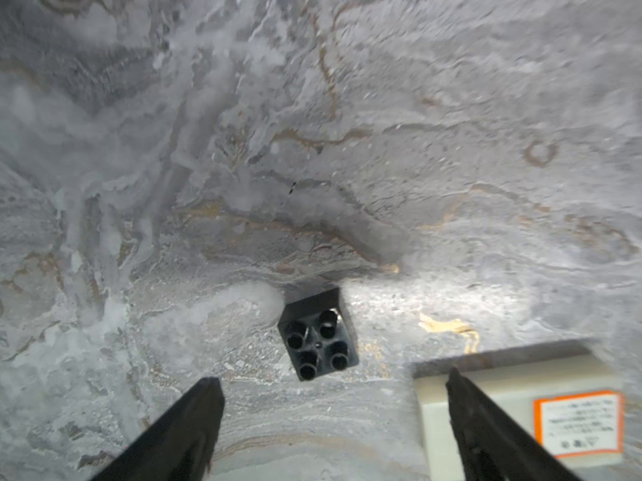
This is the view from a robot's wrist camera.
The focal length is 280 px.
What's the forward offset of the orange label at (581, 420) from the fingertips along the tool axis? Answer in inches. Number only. 0.9
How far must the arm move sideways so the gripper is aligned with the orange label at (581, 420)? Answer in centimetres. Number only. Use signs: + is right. +12.3
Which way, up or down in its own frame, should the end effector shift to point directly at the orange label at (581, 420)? down
